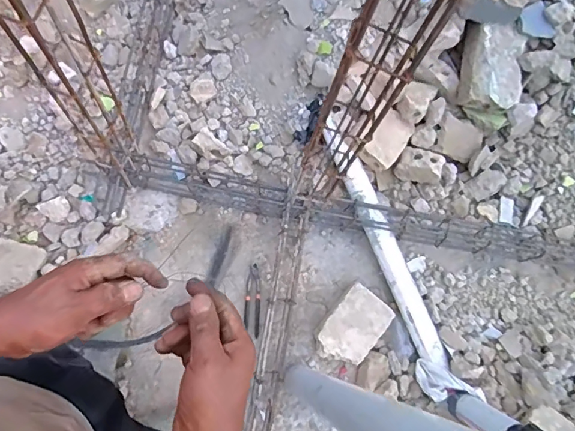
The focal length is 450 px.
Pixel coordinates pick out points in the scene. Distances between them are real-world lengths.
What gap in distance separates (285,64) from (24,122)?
816 mm

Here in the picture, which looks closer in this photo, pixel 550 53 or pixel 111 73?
pixel 550 53

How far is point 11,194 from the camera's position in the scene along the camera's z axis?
1.285 m

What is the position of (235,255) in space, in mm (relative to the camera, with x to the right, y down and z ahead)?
(-163, 125, 1413)

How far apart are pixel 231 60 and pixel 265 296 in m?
0.768

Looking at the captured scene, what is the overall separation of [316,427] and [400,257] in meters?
0.557

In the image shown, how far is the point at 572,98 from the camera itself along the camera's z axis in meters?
1.356

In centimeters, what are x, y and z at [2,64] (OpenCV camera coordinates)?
(-85.0, -45.0, 134.1)

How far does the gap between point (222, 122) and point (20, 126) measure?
606 millimetres

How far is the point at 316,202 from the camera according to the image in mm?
1359

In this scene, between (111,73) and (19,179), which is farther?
(111,73)

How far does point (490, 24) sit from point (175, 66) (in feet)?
3.244

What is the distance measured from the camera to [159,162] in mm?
1376

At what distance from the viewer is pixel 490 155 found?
145.9 cm

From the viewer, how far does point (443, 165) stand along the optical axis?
4.592 ft

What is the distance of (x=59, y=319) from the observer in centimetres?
38.9

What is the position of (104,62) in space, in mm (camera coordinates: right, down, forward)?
(-607, -508, 1488)

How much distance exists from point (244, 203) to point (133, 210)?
13.40 inches

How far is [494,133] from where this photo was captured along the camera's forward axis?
1.459 metres

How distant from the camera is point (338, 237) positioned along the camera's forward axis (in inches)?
57.18
